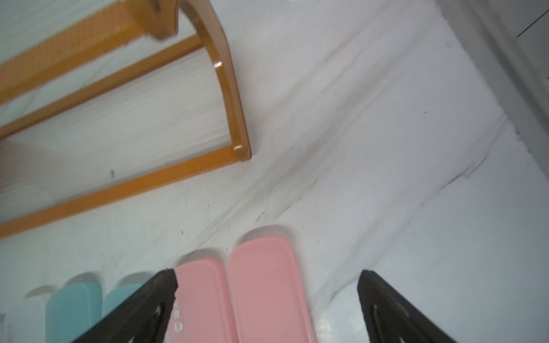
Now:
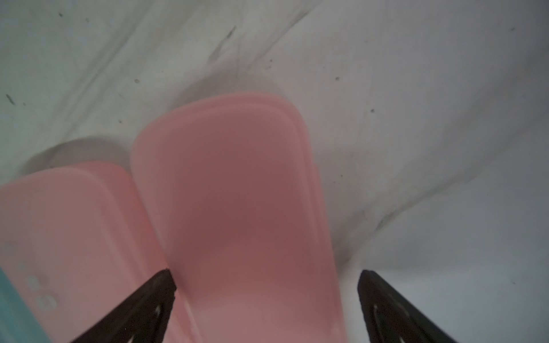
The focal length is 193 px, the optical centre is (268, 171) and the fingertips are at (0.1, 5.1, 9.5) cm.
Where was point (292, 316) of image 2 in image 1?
out of view
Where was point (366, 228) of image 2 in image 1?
[325, 299]
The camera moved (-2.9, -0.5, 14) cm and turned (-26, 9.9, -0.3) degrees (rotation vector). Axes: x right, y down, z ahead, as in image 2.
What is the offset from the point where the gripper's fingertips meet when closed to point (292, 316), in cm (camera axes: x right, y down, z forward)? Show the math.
Same point in image 1: out of view, so can't triangulate
Depth ≈ 10.3 cm
Right of the camera ≈ 1.3 cm
Down from the camera ≈ 7.2 cm
From the fingertips = (right, down, depth) - fingertips = (1.3, 7.2, 10.3) - (0.1, 5.1, 9.5) = (1.2, 2.1, 0.8) cm
If I closed now, would that point be between the fingertips? no
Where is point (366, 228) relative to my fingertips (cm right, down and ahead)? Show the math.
Same point in image 1: (325, 299)
Lens distortion: small
Corrected for the turn = (325, 299) rotated by (26, -9.9, 0.3) degrees = (283, 195)
Parallax in x = 283 - 366 = -83 px
Pixels from centre = 283 - 268 = 15 px
Depth = (focal length · move right - pixels from centre · move ahead) / parallax = (193 · (-2.9) - 15 · 14) / (-83) = (-559.7 - 210) / (-83) = -769.7 / (-83) = 9.3 cm
Right of the camera = (x - centre x) · depth / focal length = (366 - 268) · 9.3 / 193 = 4.7 cm
Down from the camera = (y - centre y) · depth / focal length = (228 - 171) · 9.3 / 193 = 2.7 cm
From the fingertips = (right, down, depth) - fingertips = (4.7, 2.7, 9.3) - (0.1, 5.1, 9.5) = (4.6, -2.4, -0.2) cm
If I closed now, would that point be between the fingertips? no
